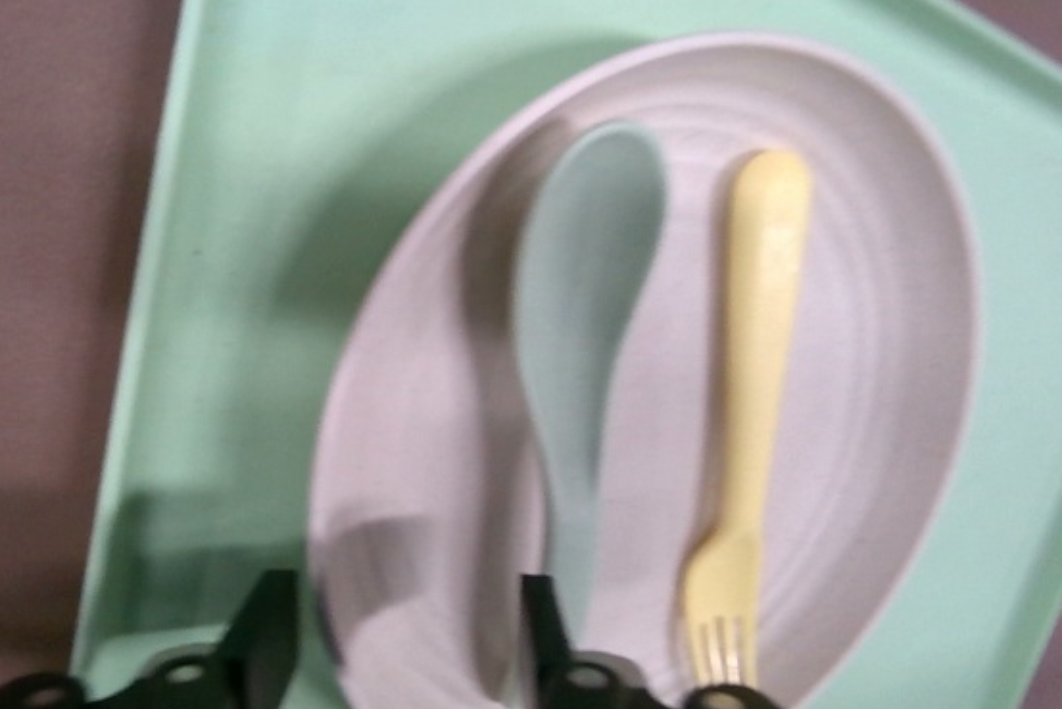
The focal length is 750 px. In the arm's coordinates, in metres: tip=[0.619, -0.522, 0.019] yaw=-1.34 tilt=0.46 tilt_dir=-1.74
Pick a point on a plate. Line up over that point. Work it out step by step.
Plate: at (429, 523)
Going straight down, the gripper lands at: (399, 629)
Gap right in the image ≈ 0.010 m
Gap up in the image ≈ 0.021 m
Image right, in the arm's axes = (cos(yaw), sin(yaw)) = (cos(-1.34), sin(-1.34)) = (0.229, -0.973)
Image up, in the arm's axes = (-sin(yaw), cos(yaw)) = (0.973, 0.229)
Move = gap right * image right + gap up * image up = 0.010 * (0.229, -0.973) + 0.021 * (0.973, 0.229) = (0.023, -0.005) m
Target = tip + move = (0.619, -0.522) + (0.023, -0.005) = (0.642, -0.527) m
Distance to move = sqrt(0.023^2 + (-0.005)^2) = 0.024 m
Already lined up (within 0.02 m)? 0.024 >= 0.02, so no
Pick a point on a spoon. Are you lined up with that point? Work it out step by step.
Spoon: at (590, 235)
Going straight down, the gripper lands at: (399, 629)
Gap right in the image ≈ 0.045 m
Gap up in the image ≈ 0.086 m
Image right, in the arm's axes = (cos(yaw), sin(yaw)) = (cos(-1.34), sin(-1.34)) = (0.229, -0.973)
Image up, in the arm's axes = (-sin(yaw), cos(yaw)) = (0.973, 0.229)
Move = gap right * image right + gap up * image up = 0.045 * (0.229, -0.973) + 0.086 * (0.973, 0.229) = (0.094, -0.024) m
Target = tip + move = (0.619, -0.522) + (0.094, -0.024) = (0.713, -0.546) m
Distance to move = sqrt(0.094^2 + (-0.024)^2) = 0.097 m
Lined up (within 0.02 m)? 0.097 >= 0.02, so no
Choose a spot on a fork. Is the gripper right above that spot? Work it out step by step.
Fork: at (769, 198)
Going straight down, the gripper lands at: (399, 629)
Gap right in the image ≈ 0.102 m
Gap up in the image ≈ 0.091 m
Image right, in the arm's axes = (cos(yaw), sin(yaw)) = (cos(-1.34), sin(-1.34)) = (0.229, -0.973)
Image up, in the arm's axes = (-sin(yaw), cos(yaw)) = (0.973, 0.229)
Move = gap right * image right + gap up * image up = 0.102 * (0.229, -0.973) + 0.091 * (0.973, 0.229) = (0.112, -0.078) m
Target = tip + move = (0.619, -0.522) + (0.112, -0.078) = (0.731, -0.600) m
Distance to move = sqrt(0.112^2 + (-0.078)^2) = 0.136 m
Lined up (within 0.02 m)? 0.136 >= 0.02, so no
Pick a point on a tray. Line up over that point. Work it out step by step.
Tray: at (363, 33)
Going straight down, the gripper lands at: (399, 629)
Gap right in the image ≈ 0.002 m
Gap up in the image ≈ 0.126 m
Image right, in the arm's axes = (cos(yaw), sin(yaw)) = (cos(-1.34), sin(-1.34)) = (0.229, -0.973)
Image up, in the arm's axes = (-sin(yaw), cos(yaw)) = (0.973, 0.229)
Move = gap right * image right + gap up * image up = 0.002 * (0.229, -0.973) + 0.126 * (0.973, 0.229) = (0.123, 0.027) m
Target = tip + move = (0.619, -0.522) + (0.123, 0.027) = (0.742, -0.495) m
Distance to move = sqrt(0.123^2 + 0.027^2) = 0.126 m
Already lined up (within 0.02 m)? 0.126 >= 0.02, so no
